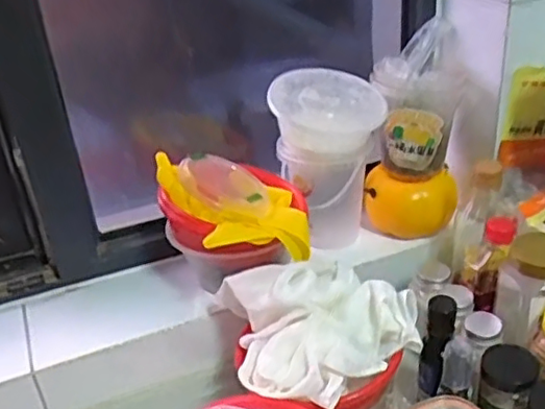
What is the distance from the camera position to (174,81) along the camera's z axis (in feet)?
5.635

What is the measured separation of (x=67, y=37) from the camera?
1598 millimetres

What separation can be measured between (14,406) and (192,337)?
20.4 centimetres

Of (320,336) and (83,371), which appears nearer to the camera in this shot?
(320,336)

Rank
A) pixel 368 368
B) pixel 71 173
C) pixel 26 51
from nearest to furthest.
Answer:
pixel 368 368 < pixel 26 51 < pixel 71 173

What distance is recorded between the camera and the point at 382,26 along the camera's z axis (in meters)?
1.106

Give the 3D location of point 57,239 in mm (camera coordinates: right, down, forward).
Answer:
(-267, 44, 825)

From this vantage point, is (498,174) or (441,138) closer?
(498,174)

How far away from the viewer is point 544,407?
0.647 metres

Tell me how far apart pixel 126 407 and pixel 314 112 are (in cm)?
41.8

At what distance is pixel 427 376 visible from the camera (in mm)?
701

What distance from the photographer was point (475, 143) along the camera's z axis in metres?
0.863

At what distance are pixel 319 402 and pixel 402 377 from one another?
22.7 cm

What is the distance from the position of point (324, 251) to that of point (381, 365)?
247 mm

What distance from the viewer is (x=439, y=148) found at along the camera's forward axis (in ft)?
2.751

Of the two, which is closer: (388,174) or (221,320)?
(221,320)

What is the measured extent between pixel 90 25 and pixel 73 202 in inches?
36.06

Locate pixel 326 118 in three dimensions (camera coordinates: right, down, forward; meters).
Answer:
(0.066, -0.104, 0.784)

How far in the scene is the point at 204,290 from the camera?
0.806 meters

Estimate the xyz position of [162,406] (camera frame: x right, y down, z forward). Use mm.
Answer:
(-133, 245, 790)

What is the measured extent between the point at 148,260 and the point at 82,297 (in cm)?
9.2

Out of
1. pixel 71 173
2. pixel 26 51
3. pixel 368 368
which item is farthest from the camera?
pixel 71 173

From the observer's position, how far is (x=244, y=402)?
0.627 m
